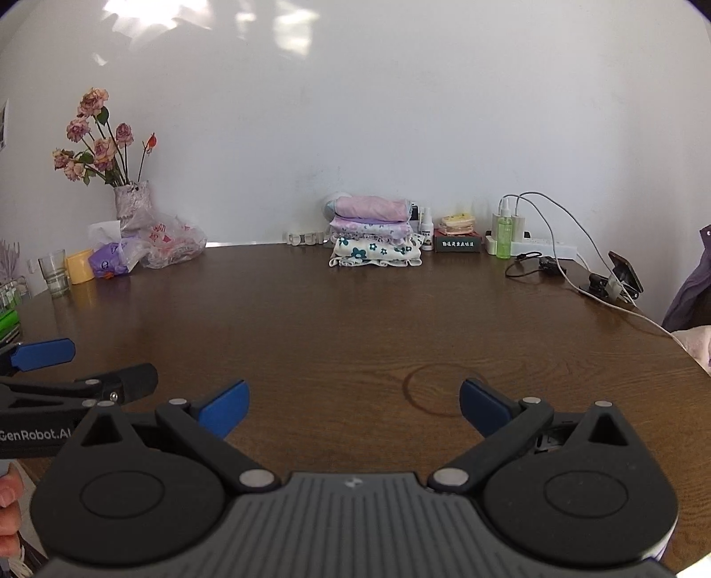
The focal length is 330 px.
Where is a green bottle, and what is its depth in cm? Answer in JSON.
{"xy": [505, 225], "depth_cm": 63.1}
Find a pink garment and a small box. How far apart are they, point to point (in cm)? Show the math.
Pink garment: at (351, 207), depth: about 60.0 cm
Small box: at (445, 243), depth: about 69.2 cm
Gap across the image: about 20.7 cm
Depth gap = 69.2 - 60.0 = 9.2 cm
Total distance = sqrt(gap across the image^2 + depth gap^2) = sqrt(20.7^2 + 9.2^2) = 22.7 cm
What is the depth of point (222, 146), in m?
0.803
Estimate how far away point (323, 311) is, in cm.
43.7
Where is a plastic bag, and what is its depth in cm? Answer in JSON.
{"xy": [173, 241], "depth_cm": 76.4}
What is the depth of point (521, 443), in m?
0.065
